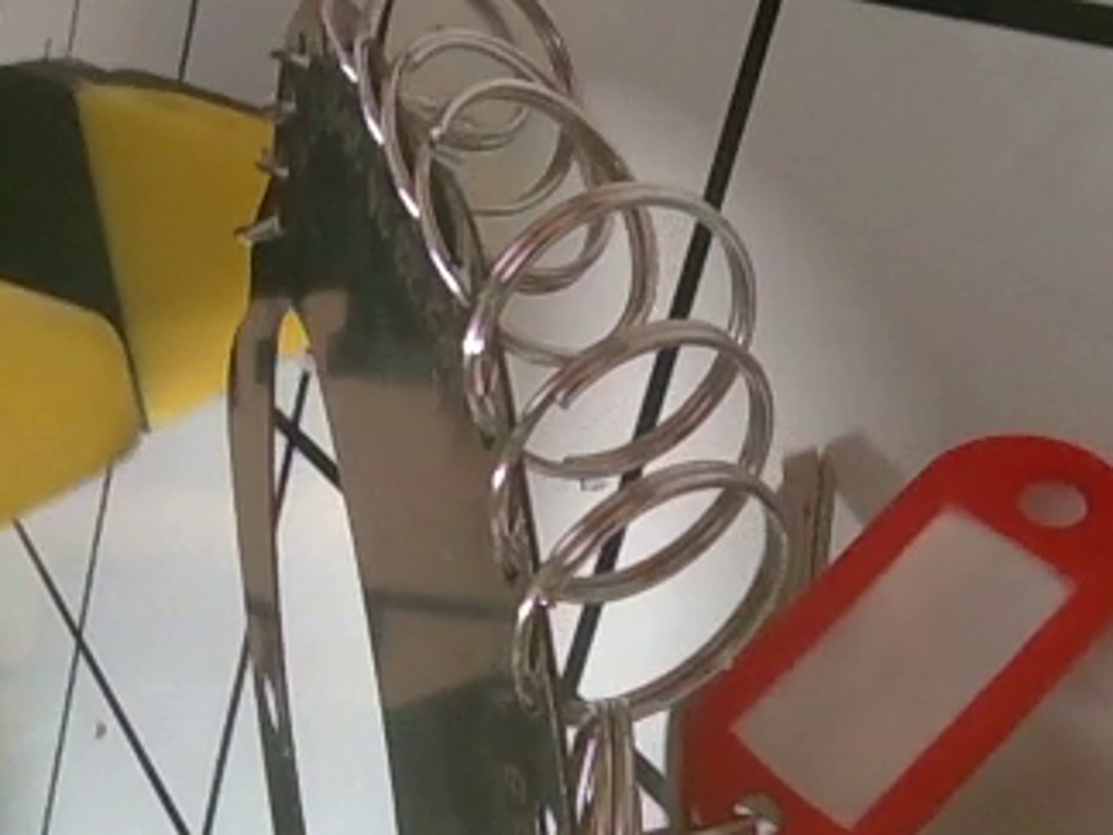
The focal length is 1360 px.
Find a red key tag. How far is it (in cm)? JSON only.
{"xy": [918, 647], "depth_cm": 12.6}
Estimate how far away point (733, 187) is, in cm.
16.9
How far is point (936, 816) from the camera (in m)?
0.126
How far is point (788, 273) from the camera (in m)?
0.160
